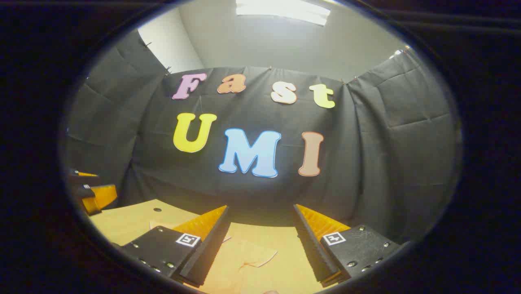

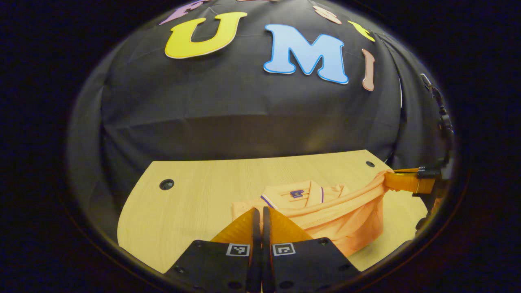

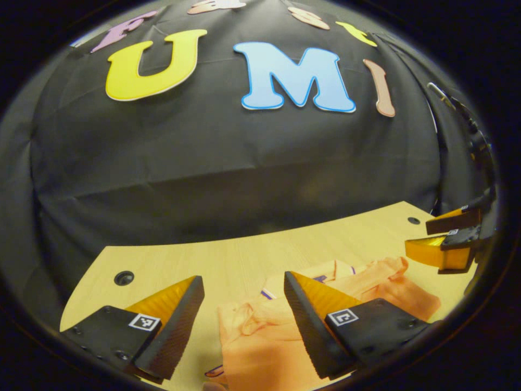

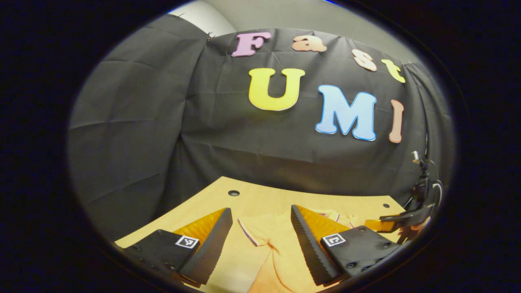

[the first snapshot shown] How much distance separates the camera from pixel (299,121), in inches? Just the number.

33.9

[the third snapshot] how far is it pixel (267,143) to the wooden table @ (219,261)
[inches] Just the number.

12.8

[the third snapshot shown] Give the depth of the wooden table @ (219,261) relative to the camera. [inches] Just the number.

13.6

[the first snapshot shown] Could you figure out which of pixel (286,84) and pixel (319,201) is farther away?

pixel (286,84)

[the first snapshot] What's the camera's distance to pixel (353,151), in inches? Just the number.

29.7

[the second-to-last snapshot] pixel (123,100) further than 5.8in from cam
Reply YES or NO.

YES

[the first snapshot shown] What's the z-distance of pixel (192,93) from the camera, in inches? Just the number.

36.4

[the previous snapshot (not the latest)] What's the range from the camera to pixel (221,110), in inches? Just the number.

14.1

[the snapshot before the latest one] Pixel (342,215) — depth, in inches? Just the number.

20.5

